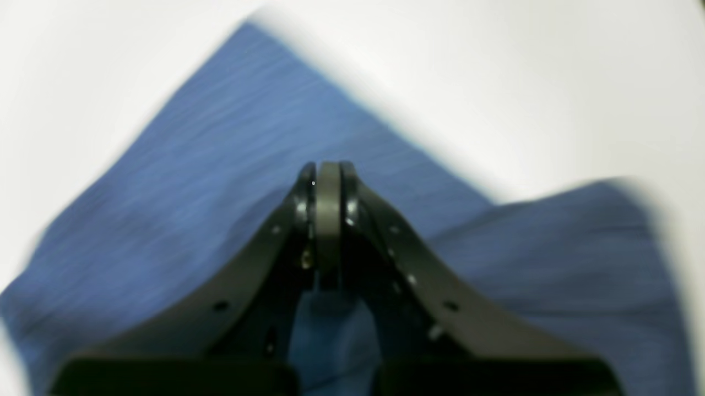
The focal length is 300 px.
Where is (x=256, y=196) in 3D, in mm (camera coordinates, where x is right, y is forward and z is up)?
(-41, 131, 1)

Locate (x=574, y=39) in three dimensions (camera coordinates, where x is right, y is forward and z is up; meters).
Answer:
(0.122, 0.163, 0.087)

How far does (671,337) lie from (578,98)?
124 mm

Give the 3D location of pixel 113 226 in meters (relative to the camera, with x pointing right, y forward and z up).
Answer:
(-0.097, 0.122, -0.012)

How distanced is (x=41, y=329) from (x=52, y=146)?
0.07 m

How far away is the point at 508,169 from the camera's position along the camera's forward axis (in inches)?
5.76

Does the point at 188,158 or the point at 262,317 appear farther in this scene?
the point at 188,158

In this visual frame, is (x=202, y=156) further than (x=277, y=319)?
Yes

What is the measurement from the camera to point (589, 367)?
0.130ft

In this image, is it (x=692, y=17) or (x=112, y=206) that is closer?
(x=112, y=206)

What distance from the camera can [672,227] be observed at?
0.494 ft

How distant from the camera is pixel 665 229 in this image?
0.492ft

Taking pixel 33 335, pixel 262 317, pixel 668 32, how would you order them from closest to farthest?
1. pixel 262 317
2. pixel 33 335
3. pixel 668 32

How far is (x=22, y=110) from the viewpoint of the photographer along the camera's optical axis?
0.13 meters

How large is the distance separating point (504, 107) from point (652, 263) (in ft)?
0.34

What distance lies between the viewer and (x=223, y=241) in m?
0.13

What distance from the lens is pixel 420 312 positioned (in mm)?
60

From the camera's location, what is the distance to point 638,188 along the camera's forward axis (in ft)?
0.50

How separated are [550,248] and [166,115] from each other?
0.19 metres

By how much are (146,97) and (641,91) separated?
0.25m

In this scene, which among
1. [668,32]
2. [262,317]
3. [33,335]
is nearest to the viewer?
[262,317]

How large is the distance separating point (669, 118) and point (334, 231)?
7.83 inches

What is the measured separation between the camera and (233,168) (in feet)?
0.43
